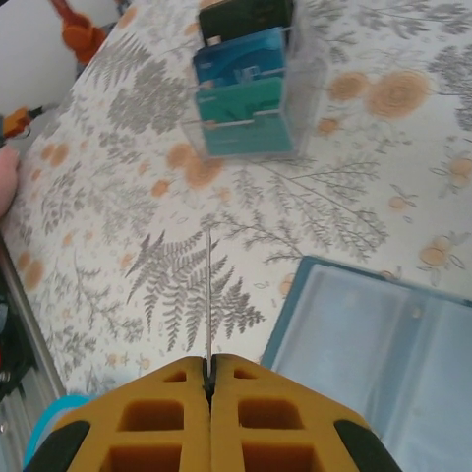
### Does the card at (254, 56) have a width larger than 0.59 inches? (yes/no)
yes

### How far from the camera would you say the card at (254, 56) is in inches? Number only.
12.3

